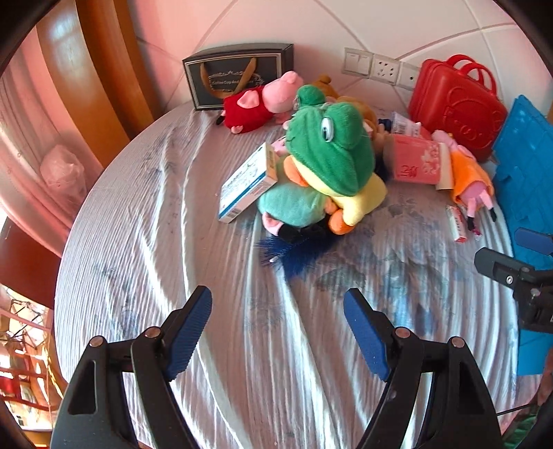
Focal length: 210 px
[INFO] the spot at [372, 232] or the spot at [251, 378] farther away: The spot at [372, 232]
[INFO] Distance (the spot at [228, 363], the spot at [107, 280]): 26.5 cm
[INFO] range offset the spot at [203, 84] behind the spot at [228, 363]: 22.8 cm
